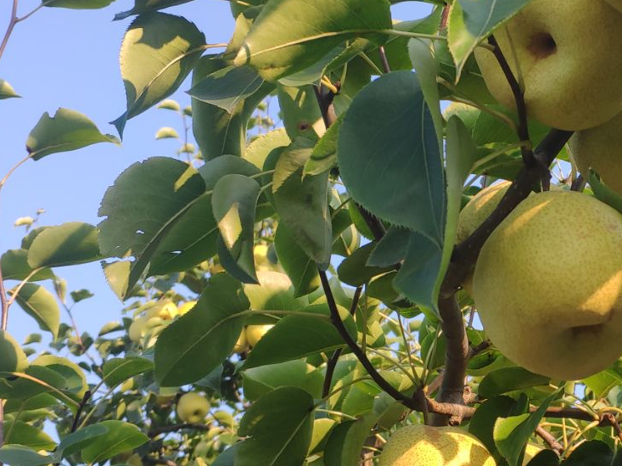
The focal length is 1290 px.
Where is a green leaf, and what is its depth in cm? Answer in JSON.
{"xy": [395, 155], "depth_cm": 50.6}
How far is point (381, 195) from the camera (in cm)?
49.3
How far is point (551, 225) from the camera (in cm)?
57.8
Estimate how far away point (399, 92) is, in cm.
51.9
